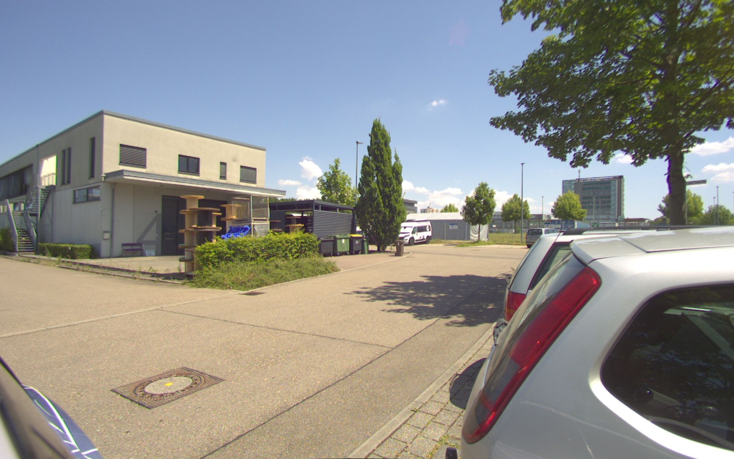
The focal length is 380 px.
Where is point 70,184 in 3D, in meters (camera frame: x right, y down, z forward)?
(-21.23, -3.11, 27.86)

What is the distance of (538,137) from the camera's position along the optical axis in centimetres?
1020

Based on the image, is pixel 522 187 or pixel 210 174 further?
pixel 522 187

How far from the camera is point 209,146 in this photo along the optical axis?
29.8 meters

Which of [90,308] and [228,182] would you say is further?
[228,182]

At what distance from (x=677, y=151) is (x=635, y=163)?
122 inches

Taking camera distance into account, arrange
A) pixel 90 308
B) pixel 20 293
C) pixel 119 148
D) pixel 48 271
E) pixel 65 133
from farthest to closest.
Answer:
pixel 65 133, pixel 119 148, pixel 48 271, pixel 20 293, pixel 90 308

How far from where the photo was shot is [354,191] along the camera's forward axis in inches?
1153

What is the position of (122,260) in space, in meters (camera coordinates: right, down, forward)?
(-15.08, 1.96, 24.07)

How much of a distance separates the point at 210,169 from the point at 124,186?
628 centimetres

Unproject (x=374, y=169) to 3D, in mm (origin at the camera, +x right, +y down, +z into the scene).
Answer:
(902, -3969, 26524)

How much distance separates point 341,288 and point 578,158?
742cm

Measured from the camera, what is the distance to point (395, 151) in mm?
26753

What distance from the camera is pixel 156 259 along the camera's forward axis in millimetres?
24362

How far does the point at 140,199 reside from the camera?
2586cm

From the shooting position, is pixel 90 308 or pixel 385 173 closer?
pixel 90 308

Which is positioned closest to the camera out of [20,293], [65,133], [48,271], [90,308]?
[90,308]

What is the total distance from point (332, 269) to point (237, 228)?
383cm

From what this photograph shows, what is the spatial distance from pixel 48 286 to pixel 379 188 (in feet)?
60.6

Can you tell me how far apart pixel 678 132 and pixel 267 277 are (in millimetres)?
10605

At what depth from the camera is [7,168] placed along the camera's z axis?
4156 cm

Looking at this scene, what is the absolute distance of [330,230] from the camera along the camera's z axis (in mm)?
25007

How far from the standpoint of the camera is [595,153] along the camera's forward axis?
33.5 ft
